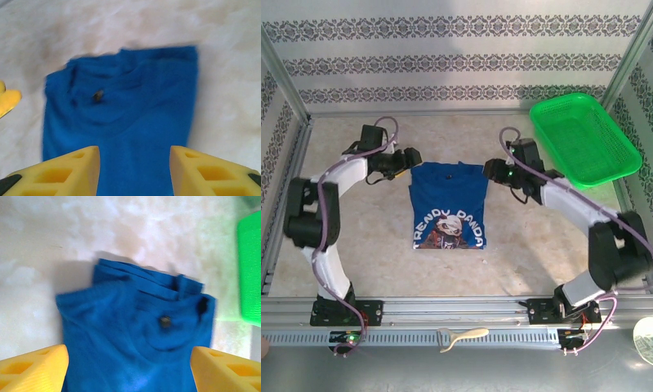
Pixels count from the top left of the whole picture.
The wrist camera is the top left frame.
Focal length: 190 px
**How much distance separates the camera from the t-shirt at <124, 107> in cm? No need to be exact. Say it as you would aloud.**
Twenty-three centimetres.

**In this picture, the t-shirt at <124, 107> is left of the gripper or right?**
Left.

